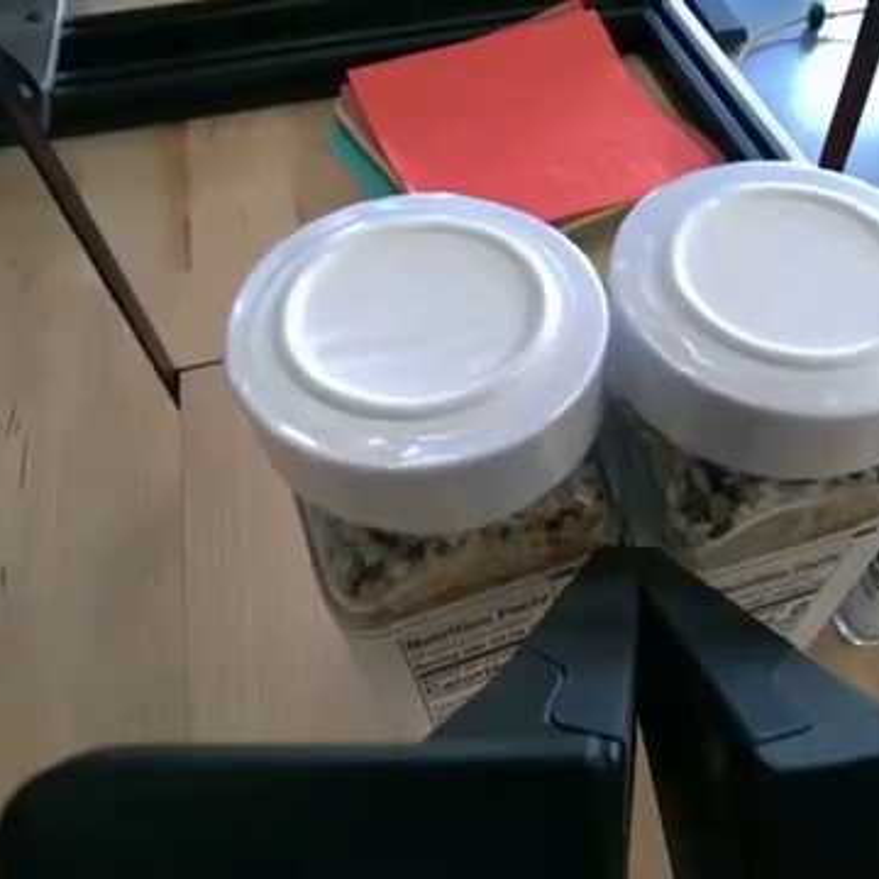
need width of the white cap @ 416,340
4.1 cm.

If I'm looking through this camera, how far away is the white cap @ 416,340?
8.8 cm.

